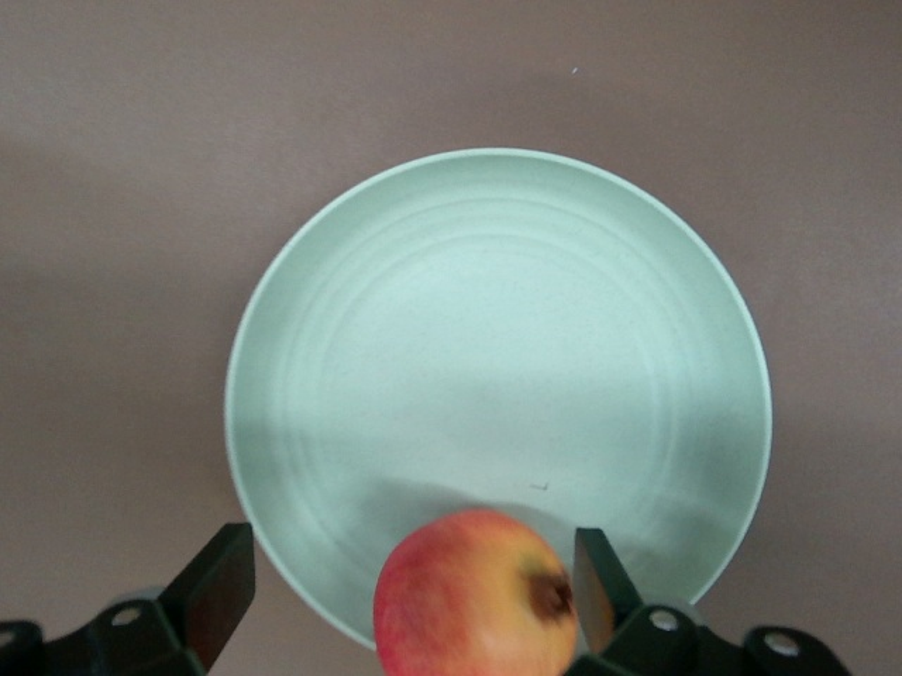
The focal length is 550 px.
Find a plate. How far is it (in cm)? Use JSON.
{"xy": [495, 354], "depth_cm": 24.5}
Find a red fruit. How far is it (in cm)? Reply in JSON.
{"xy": [471, 592], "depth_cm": 18.6}
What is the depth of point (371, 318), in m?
0.246
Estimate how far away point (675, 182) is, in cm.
23.8
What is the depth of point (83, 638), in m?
0.100
